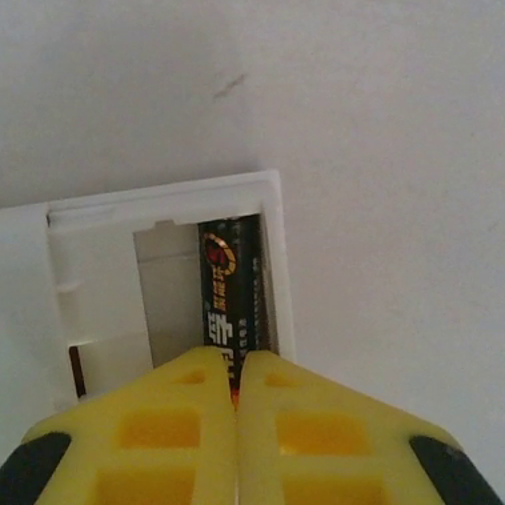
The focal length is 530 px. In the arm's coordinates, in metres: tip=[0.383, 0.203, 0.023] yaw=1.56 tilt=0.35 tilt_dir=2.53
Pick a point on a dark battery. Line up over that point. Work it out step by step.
Dark battery: pixel (229, 243)
Going straight down, the gripper lands at: (228, 351)
Gap right in the picture ≈ -0.003 m
Gap up in the picture ≈ 0.026 m
Picture right, in the arm's axes = (cos(yaw), sin(yaw)) = (cos(1.56), sin(1.56)) = (0.011, 1.000)
Picture up, in the arm's axes = (-sin(yaw), cos(yaw)) = (-1.000, 0.011)
Move = gap right × picture right + gap up × picture up = -0.003 × (0.011, 1.000) + 0.026 × (-1.000, 0.011) = (-0.026, -0.003) m
Goal = tip + move = (0.383, 0.203) + (-0.026, -0.003) = (0.357, 0.200) m
Distance to move = √((-0.026)² + (-0.003)²) = 0.026 m
Lined up before the move (within 0.02 m)? 0.026 ≥ 0.02, so no
